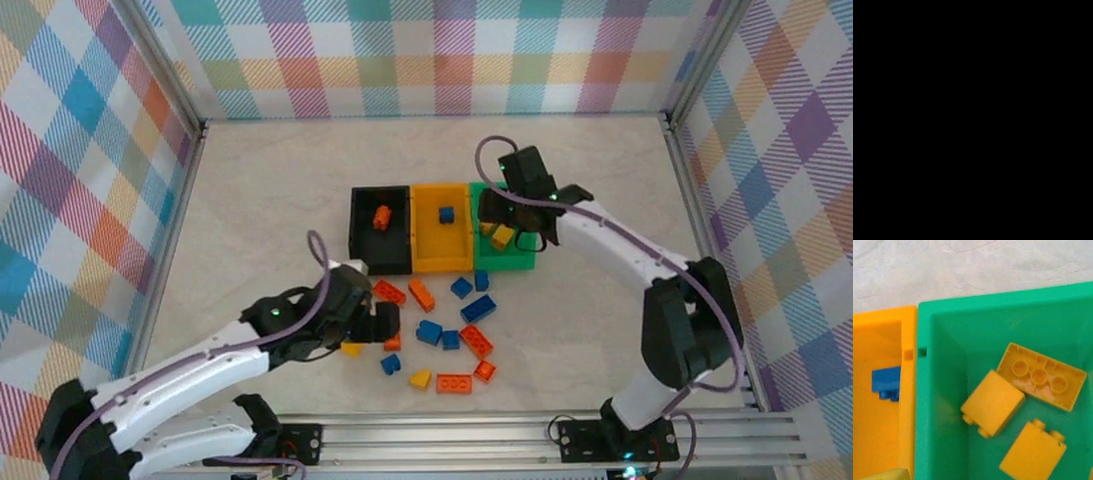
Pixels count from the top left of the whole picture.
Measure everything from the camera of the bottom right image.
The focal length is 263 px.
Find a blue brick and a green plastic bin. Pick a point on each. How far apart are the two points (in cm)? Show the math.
Blue brick: at (886, 384), depth ≈ 21.2 cm
Green plastic bin: at (934, 442), depth ≈ 15.6 cm
Offset across the image ≈ 6.3 cm
Depth offset = 21.2 - 15.6 = 5.6 cm
Straight-line distance = √(offset across the image² + depth offset²) = √(6.3² + 5.6²) = 8.4 cm
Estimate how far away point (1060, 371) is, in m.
0.20
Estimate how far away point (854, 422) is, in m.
0.25
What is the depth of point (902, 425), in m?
0.16
